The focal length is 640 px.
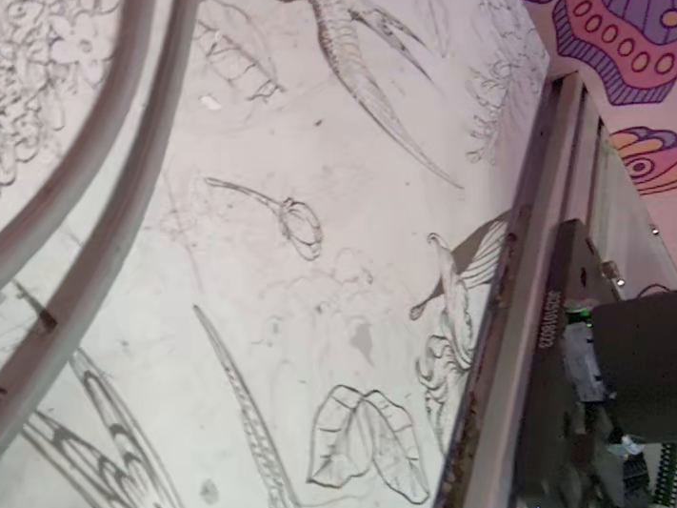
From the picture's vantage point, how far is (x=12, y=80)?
132 mm

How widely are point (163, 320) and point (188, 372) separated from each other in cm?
1.4

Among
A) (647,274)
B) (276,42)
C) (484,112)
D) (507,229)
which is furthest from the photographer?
(647,274)

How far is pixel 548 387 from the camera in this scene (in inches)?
12.90

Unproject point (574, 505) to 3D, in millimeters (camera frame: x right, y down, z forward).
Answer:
(88, 95, 308)

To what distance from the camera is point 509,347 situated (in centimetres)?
32.6

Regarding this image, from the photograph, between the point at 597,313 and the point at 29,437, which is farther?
the point at 597,313

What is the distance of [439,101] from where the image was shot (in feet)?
1.153

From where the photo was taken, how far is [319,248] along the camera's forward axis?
0.222 m

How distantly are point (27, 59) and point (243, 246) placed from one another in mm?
79

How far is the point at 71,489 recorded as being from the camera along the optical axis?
121mm

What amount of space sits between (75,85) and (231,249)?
0.203ft

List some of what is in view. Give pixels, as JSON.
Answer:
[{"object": "grey cable", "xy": [117, 78]}]

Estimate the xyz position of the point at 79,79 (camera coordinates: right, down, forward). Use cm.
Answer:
(-6.4, -4.1, 15.0)

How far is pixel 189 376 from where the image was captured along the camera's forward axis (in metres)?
0.157

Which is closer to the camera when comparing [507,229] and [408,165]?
[408,165]

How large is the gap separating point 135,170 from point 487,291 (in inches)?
8.33

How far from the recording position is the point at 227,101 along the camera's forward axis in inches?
7.89
